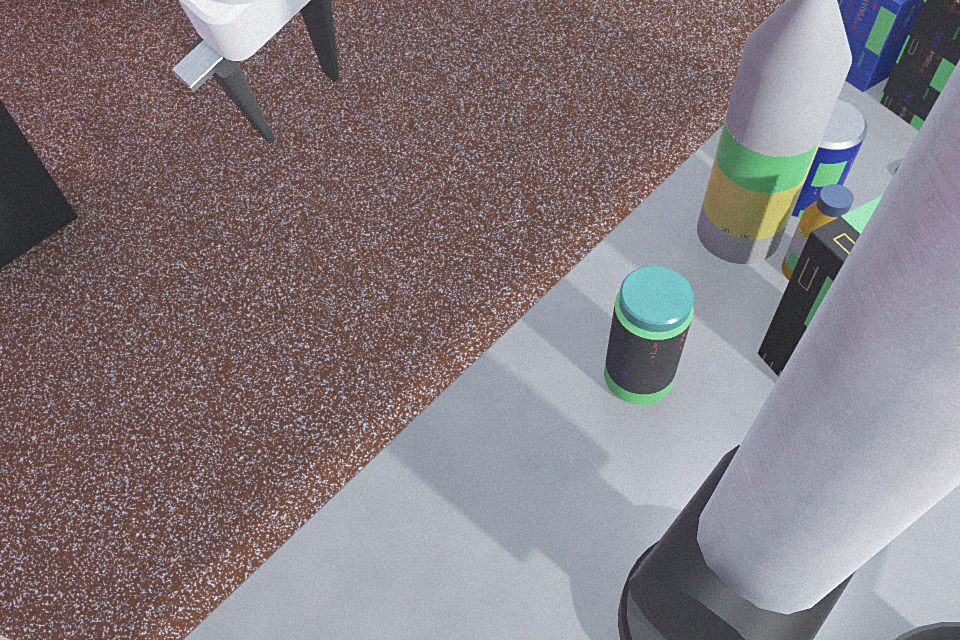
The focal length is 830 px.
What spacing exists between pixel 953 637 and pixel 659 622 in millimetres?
221

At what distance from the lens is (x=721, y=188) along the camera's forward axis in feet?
2.660

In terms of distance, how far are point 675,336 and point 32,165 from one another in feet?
6.171

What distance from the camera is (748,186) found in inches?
30.80

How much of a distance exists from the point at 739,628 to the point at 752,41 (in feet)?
1.559

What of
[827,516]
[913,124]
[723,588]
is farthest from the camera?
[913,124]

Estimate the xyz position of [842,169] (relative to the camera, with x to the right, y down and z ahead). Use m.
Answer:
(0.365, -0.152, 0.840)

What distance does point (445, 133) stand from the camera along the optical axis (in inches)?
92.22

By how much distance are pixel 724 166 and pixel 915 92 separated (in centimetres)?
32.5

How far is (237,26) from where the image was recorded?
38.6 centimetres

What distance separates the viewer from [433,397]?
6.127 ft

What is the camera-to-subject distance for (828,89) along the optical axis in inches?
27.00

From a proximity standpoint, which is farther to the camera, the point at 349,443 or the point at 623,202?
the point at 623,202

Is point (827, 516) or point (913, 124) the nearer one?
point (827, 516)

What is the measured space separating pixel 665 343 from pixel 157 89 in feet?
7.365

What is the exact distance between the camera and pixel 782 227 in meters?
0.838

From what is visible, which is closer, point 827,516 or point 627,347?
point 827,516

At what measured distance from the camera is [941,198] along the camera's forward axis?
0.230m

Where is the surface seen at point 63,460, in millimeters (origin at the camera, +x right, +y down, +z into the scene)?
(-908, 306, 1818)

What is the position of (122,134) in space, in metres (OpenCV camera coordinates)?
(-1.027, -0.533, 2.396)

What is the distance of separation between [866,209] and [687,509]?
300 mm

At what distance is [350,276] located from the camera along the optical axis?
81.52 inches

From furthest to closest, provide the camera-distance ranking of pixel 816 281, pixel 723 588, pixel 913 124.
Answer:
pixel 913 124 > pixel 816 281 > pixel 723 588
